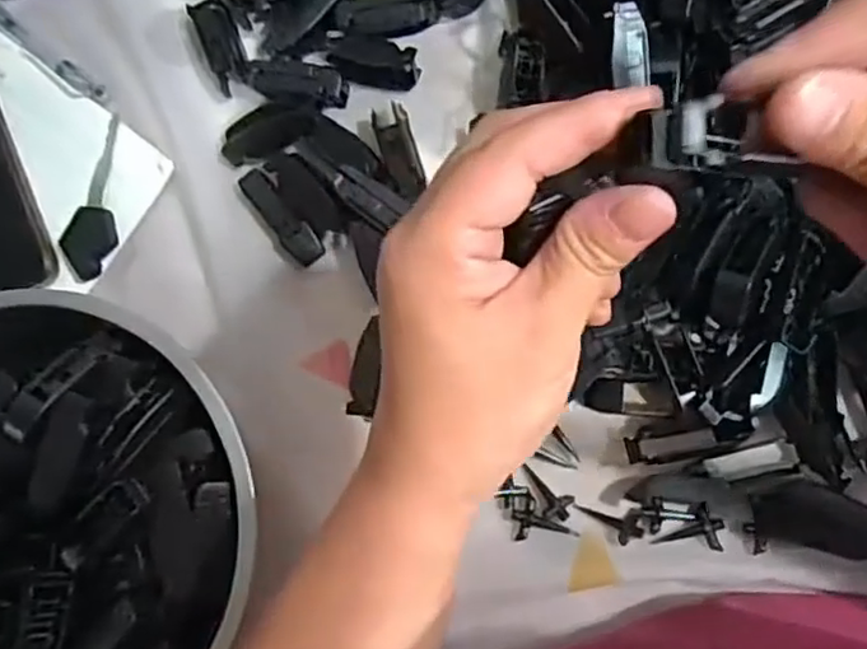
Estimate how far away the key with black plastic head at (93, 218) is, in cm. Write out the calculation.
Edge pixels: (120, 120), (63, 255)
Physical size ≈ 7.4 cm
Apparent size = √((120 - 63)² + (255 - 120)²) = 147 px
Focal length ≈ 760 px
Distance = focal length × physical size / apparent size = 760 × 7.4 / 147 = 38.3 cm
